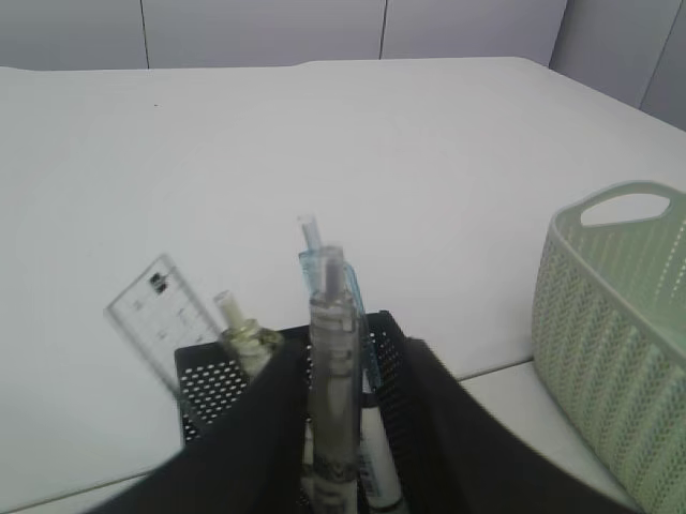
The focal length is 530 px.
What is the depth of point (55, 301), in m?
0.32
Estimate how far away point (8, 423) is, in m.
0.25
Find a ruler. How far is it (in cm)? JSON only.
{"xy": [162, 322], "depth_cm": 13.5}
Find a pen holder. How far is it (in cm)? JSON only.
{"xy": [215, 391], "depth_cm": 15.3}
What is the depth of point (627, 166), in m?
0.56
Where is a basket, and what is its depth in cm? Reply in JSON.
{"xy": [616, 322], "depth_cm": 22.7}
